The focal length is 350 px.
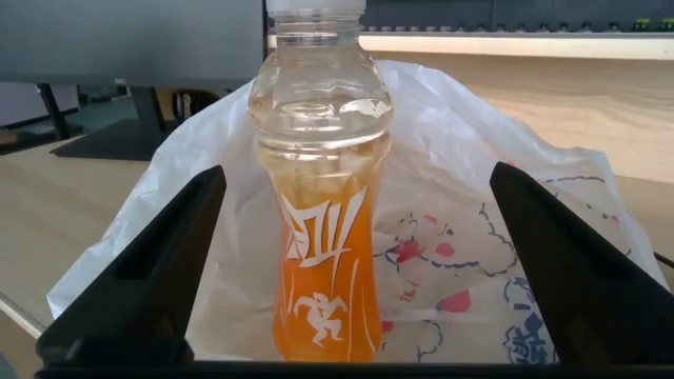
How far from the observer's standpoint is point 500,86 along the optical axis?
486 mm

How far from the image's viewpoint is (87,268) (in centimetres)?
12.4

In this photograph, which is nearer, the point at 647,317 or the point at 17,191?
the point at 647,317

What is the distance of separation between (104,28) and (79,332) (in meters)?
0.68

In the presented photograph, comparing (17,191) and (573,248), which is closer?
(573,248)

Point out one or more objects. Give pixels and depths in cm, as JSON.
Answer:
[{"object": "bag", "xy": [463, 211], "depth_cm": 32.6}]

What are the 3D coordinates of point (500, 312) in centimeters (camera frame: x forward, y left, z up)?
(25.4, -12.2, -9.1)

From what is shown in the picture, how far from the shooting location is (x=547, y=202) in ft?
0.32

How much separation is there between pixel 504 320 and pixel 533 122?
345 millimetres

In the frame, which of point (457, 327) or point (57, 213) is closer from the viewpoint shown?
point (457, 327)

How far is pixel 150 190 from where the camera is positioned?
147 mm

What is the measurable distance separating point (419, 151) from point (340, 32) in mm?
187

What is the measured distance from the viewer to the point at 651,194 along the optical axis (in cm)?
42.6

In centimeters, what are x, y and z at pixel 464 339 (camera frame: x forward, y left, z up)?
(24.0, -9.0, -10.6)

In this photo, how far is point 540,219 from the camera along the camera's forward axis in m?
0.10

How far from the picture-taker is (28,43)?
1.961 ft

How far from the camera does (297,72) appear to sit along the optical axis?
133 millimetres

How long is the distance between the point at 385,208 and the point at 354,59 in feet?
0.75
